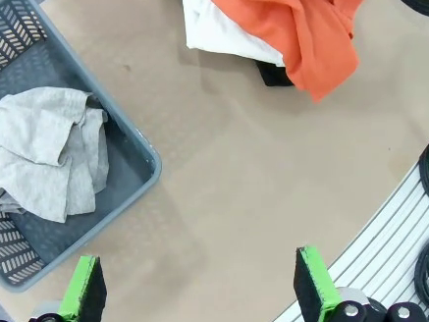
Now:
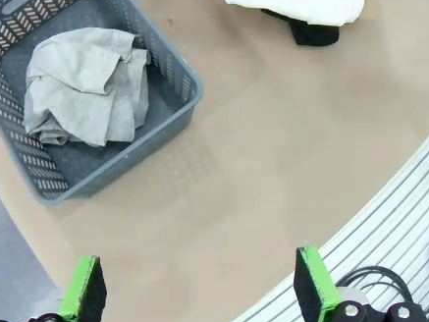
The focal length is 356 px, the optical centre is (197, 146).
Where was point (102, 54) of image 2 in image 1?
[54, 121]
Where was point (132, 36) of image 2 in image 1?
[85, 96]
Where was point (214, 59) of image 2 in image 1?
[176, 109]
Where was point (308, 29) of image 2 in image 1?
[277, 70]
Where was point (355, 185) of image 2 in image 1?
[331, 231]
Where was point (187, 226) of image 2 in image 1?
[160, 287]
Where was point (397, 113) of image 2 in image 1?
[374, 150]
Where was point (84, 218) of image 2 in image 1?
[55, 284]
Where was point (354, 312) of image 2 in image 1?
on the gripper
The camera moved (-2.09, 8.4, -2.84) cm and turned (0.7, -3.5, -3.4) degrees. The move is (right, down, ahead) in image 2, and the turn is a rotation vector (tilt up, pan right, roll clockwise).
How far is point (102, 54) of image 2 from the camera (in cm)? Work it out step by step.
In image 1: (54, 121)
Lens distortion: too large to triangulate
Depth by eye ≈ 43.5 cm
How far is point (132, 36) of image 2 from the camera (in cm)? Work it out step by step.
In image 1: (85, 96)
Lens distortion: too large to triangulate
Depth by eye ≈ 45.6 cm
